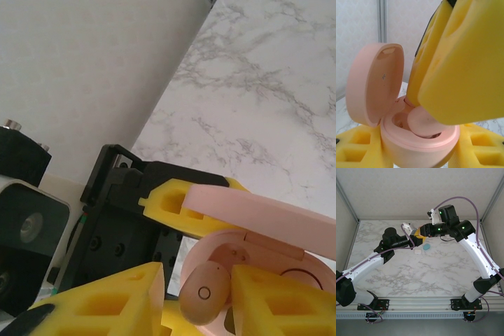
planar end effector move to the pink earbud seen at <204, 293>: 1 mm to the right, then 1 mm down
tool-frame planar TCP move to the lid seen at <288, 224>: 23 mm to the right, then 28 mm up
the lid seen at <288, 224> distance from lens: 73 mm
